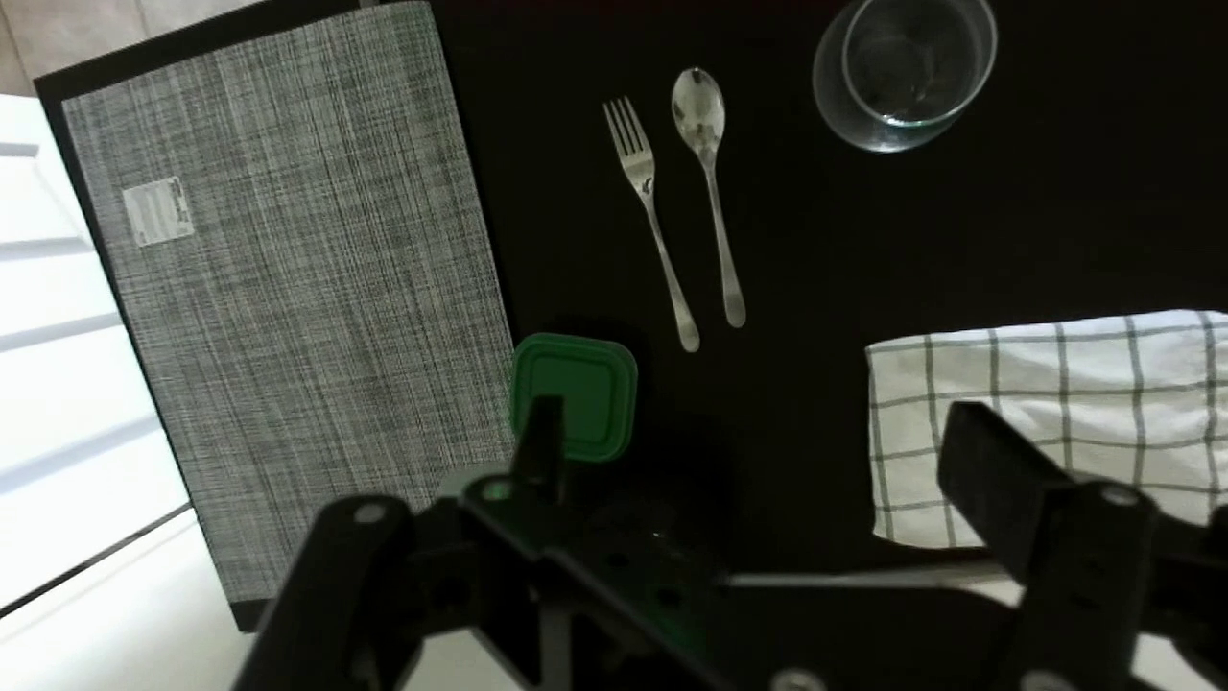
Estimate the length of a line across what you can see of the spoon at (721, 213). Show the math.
Physical size ≈ 17.0 cm
Edges: (689, 69), (745, 319)
Size in the image = √((745 − 689)² + (319 − 69)²) = 256 px
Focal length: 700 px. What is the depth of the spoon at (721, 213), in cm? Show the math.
Depth = focal length × physical size ÷ size in the image = 700 × 17.0 ÷ 256 = 46.5 cm
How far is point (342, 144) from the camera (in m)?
0.505
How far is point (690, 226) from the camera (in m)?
0.487
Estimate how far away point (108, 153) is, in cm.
55.4
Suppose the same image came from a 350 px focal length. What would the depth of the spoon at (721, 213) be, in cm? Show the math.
Depth = focal length × physical size ÷ size in the image = 350 × 17.0 ÷ 256 = 23.2 cm
